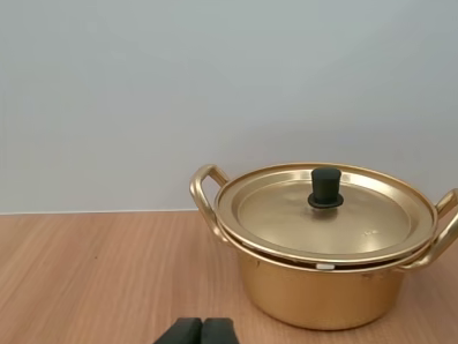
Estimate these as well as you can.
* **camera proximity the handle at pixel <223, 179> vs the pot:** the pot
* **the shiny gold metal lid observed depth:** 0.335m
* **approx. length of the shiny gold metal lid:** 0.162m
